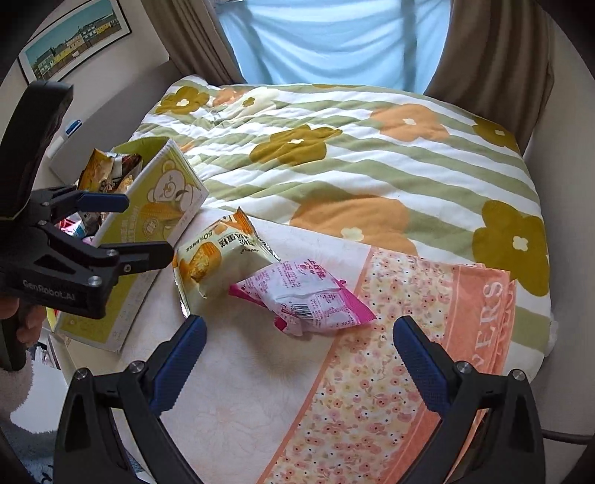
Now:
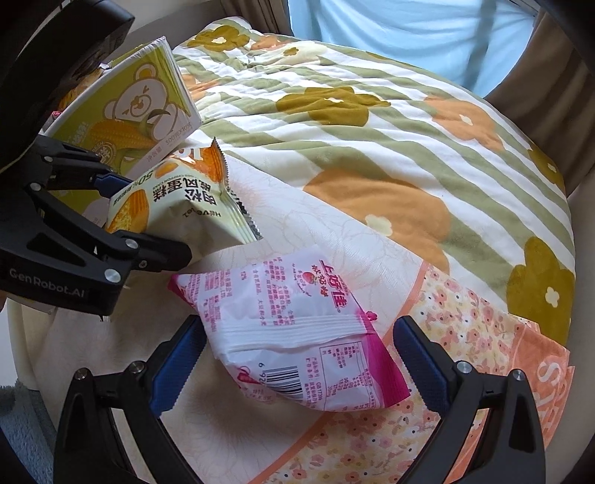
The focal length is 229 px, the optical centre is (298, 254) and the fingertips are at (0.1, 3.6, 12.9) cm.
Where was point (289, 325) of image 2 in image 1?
[299, 287]
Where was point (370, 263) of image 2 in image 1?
[337, 255]
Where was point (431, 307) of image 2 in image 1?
[379, 269]
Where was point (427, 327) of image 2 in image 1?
[379, 280]
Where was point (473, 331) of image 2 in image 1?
[413, 277]
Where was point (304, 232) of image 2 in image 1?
[296, 248]
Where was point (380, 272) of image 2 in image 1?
[343, 258]
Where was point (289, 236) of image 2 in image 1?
[289, 252]
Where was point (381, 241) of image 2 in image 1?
[342, 242]
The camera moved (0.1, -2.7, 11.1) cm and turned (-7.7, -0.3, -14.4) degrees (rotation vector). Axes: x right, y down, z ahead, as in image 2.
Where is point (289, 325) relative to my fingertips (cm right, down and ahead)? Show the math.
Same point in image 1: (299, 287)
Lens distortion: small
Corrected for the turn = (299, 287) rotated by (7.7, 0.3, 14.4) degrees = (296, 256)
Shift in y = 256 - 325 = -69 px
Pixels from centre = 256 - 254 = 2 px
Depth = (focal length · move down - pixels from centre · move ahead) / shift = (229 · (-2.7) - 2 · 11.1) / (-69) = (-618.3 - 22.2) / (-69) = -640.5 / (-69) = 9.3 cm
Right of the camera = (x - centre x) · depth / focal length = (289 - 298) · 9.3 / 229 = -0.4 cm
Down from the camera = (y - centre y) · depth / focal length = (325 - 254) · 9.3 / 229 = 2.9 cm
Offset = (right, down, depth) - fingertips = (-0.4, 2.9, 9.3) - (0.1, 3.6, 12.9) = (-0.5, -0.7, -3.6) cm
Would the fingertips close on that exact spot? maybe
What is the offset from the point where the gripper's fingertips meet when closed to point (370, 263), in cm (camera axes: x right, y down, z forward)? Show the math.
Same point in image 1: (337, 255)
Lens distortion: too large to triangulate
Estimated depth ≈ 14.2 cm
Right of the camera ≈ 4.7 cm
Down from the camera ≈ 0.6 cm
Offset = (right, down, depth) - fingertips = (4.7, 0.6, 14.2) - (0.1, 3.6, 12.9) = (4.6, -3.0, 1.3) cm
Would the fingertips close on that exact spot? no
